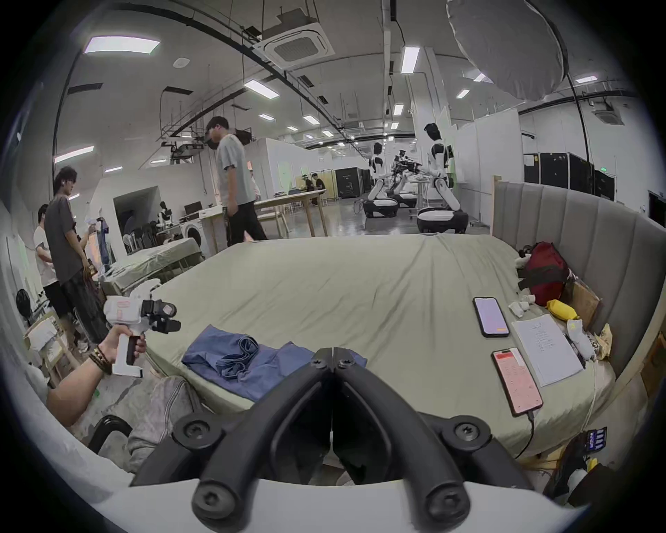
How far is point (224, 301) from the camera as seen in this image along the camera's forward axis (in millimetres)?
695

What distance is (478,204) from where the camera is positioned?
8.590 feet

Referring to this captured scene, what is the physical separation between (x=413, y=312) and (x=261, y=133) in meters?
9.649

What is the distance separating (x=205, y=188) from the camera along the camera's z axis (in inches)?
261.02

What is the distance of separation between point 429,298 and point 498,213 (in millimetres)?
847

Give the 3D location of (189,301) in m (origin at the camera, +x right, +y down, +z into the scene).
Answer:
(-0.641, 0.156, 0.723)

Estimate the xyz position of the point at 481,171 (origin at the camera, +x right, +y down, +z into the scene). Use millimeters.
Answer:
(2359, -1518, 2300)

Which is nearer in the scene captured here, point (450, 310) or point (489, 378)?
point (489, 378)

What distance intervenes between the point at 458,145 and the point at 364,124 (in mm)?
6234

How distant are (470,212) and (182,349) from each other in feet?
13.275

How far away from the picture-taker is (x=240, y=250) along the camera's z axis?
1.402 metres

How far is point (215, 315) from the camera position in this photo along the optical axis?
1.976 ft

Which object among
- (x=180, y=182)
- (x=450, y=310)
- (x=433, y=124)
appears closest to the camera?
(x=450, y=310)

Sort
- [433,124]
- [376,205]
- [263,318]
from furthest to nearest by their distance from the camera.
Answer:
[376,205] → [433,124] → [263,318]

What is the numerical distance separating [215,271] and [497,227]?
1.694 meters

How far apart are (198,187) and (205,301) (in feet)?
26.758

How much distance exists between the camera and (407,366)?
1.168 ft

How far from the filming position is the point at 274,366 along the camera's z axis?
37.7cm

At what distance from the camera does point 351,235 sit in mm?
3099

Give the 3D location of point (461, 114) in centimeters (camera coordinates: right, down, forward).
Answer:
(537.8, -636.8, 538.0)

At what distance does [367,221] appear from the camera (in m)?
3.852

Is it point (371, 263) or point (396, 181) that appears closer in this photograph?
point (371, 263)

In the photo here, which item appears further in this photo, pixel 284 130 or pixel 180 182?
pixel 284 130
